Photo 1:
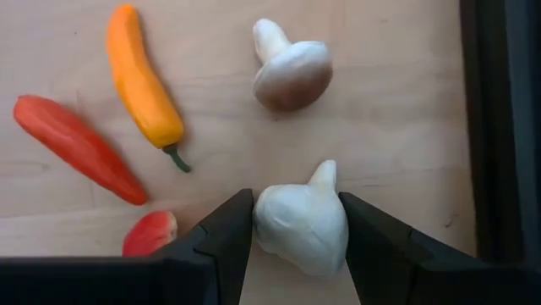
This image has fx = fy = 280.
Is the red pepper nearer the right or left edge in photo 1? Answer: Left
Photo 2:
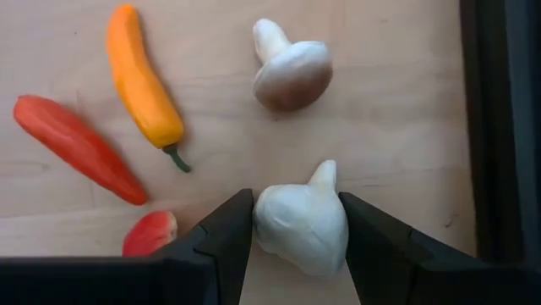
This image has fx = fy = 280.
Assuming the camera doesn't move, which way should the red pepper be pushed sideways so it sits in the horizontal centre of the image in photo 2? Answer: Right
